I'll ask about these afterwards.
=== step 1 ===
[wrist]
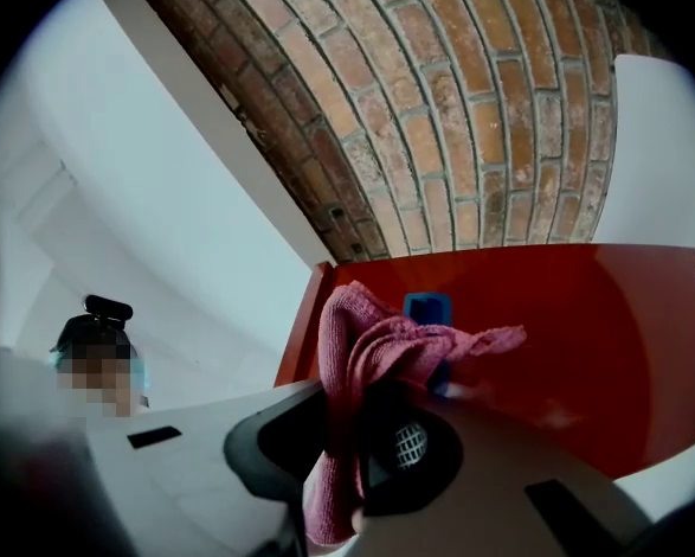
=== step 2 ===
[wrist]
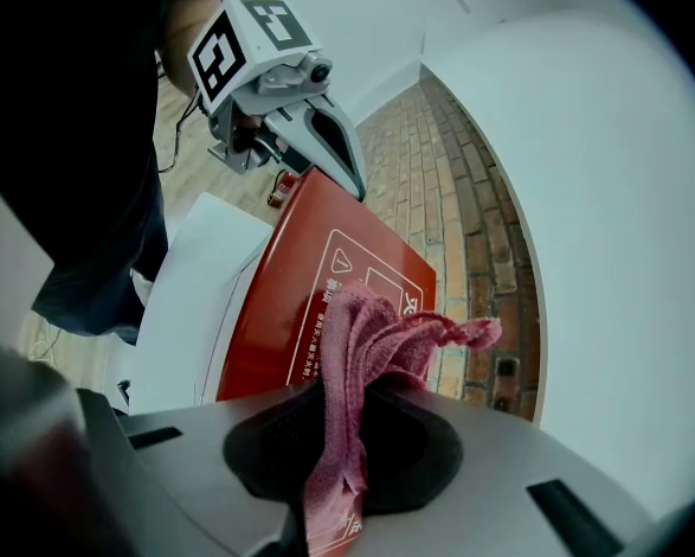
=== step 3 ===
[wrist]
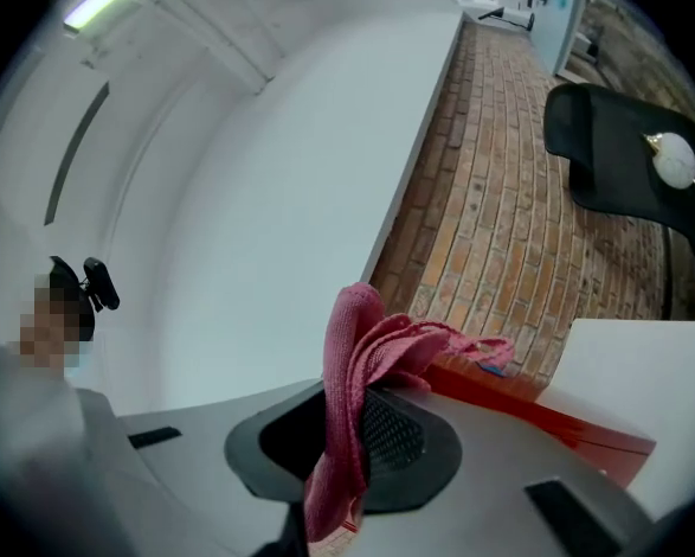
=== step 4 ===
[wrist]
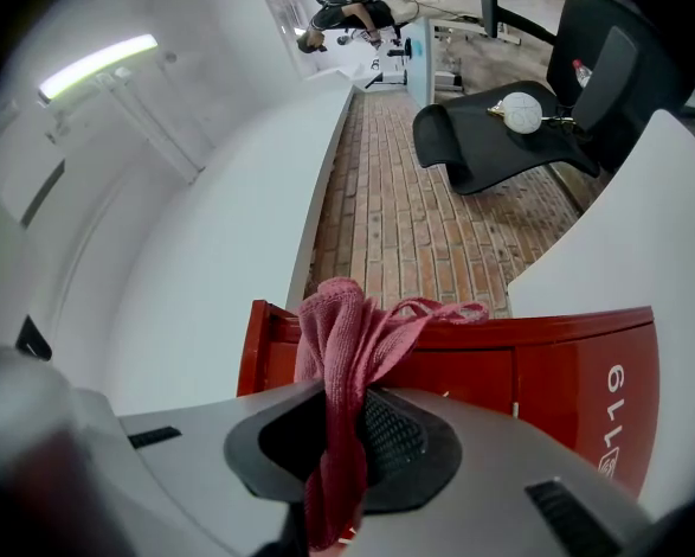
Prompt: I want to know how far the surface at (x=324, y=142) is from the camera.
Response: About 34.9 in from the camera.

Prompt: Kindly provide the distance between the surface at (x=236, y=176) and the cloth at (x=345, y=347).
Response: Approximately 51.9 in.

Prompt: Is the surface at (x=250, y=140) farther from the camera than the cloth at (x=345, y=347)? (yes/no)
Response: yes

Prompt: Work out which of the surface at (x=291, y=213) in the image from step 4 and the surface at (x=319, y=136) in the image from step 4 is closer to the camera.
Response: The surface at (x=291, y=213) in the image from step 4 is nearer the lens.

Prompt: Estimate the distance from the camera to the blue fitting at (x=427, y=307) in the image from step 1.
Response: Close to 5.5 in.

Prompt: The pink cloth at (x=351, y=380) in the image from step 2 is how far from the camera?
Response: The camera is 3.5 in from the pink cloth at (x=351, y=380) in the image from step 2.

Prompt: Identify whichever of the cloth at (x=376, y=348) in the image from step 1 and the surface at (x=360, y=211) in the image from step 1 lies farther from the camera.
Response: The surface at (x=360, y=211) in the image from step 1.

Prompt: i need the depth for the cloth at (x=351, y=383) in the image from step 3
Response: Roughly 3.5 in from the viewpoint.

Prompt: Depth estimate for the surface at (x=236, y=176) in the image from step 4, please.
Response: Estimated at 38.1 in.

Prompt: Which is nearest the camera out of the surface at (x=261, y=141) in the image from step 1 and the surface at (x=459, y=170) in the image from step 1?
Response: The nearer one is the surface at (x=459, y=170) in the image from step 1.

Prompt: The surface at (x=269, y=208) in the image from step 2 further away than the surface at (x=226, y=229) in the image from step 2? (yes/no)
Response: yes

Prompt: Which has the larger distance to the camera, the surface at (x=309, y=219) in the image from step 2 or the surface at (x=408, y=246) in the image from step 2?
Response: The surface at (x=408, y=246) in the image from step 2 is deeper.

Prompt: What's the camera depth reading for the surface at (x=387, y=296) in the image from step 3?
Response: It's 22.7 in away.

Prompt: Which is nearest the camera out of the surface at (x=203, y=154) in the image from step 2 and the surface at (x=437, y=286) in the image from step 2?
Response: The surface at (x=437, y=286) in the image from step 2.

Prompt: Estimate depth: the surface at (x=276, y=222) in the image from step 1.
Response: The depth is 13.7 in.

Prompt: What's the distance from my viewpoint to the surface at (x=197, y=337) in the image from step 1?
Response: Close to 53.4 in.

